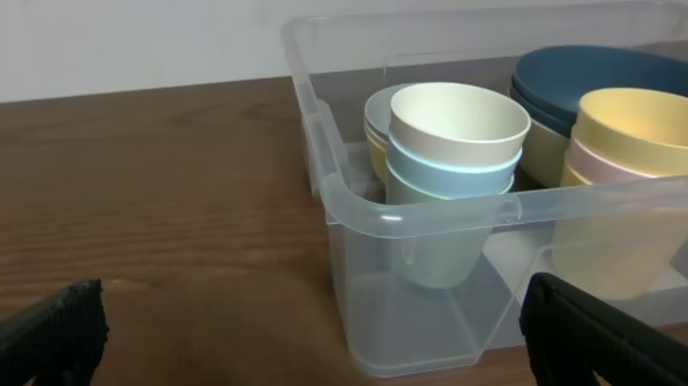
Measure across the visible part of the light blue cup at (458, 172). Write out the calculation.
Real span ~ 6.5 cm
Edges: (390, 166), (511, 177)
Span in the image = sqrt((511 - 390)**2 + (177 - 166)**2) = 121 px
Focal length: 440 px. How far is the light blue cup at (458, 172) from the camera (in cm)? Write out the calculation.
Depth = focal length * real span / span in the image = 440 * 6.5 / 121 = 23.6 cm
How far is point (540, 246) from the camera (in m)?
0.203
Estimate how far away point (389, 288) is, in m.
0.206
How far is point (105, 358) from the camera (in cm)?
26.6
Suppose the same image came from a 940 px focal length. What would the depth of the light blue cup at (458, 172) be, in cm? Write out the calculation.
Depth = focal length * real span / span in the image = 940 * 6.5 / 121 = 50.5 cm
